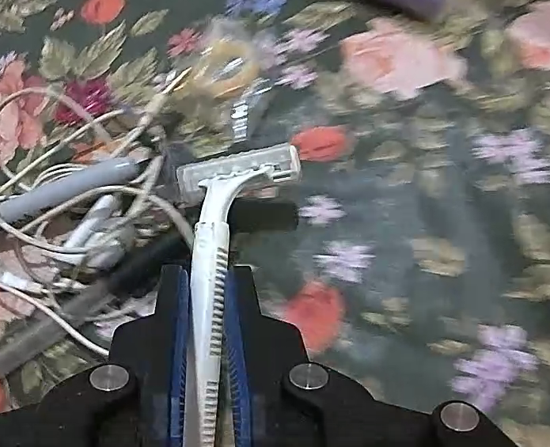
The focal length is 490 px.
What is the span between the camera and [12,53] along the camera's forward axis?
0.211m

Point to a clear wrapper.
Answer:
[224, 67]

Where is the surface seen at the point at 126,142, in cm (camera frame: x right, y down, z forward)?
(-5.5, -3.0, 17.5)

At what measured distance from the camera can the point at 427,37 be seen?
18.0 centimetres

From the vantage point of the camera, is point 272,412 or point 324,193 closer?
point 272,412

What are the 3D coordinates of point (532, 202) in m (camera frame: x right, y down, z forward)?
(0.089, -0.005, 0.150)

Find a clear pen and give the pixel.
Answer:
[24,343]

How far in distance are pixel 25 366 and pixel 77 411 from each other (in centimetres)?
10.5

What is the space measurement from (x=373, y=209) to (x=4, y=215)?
13.3cm

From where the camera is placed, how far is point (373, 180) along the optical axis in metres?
0.163

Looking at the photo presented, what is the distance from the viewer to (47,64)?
0.204 m

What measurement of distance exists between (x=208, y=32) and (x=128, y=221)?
92 mm

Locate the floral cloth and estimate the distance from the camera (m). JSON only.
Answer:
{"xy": [529, 194], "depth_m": 0.151}

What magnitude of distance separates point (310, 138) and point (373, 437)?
0.397 feet

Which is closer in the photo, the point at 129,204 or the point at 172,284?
the point at 172,284

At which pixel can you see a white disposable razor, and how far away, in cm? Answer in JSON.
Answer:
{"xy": [240, 172], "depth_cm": 14.8}

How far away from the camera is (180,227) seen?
15.3 cm

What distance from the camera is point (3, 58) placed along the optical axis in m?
0.211

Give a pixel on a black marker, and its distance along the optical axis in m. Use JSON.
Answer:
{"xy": [22, 214], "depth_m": 0.162}

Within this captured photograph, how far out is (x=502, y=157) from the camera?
0.516 ft

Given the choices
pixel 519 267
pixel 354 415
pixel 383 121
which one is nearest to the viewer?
pixel 354 415

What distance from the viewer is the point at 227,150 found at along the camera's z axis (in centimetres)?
17.5
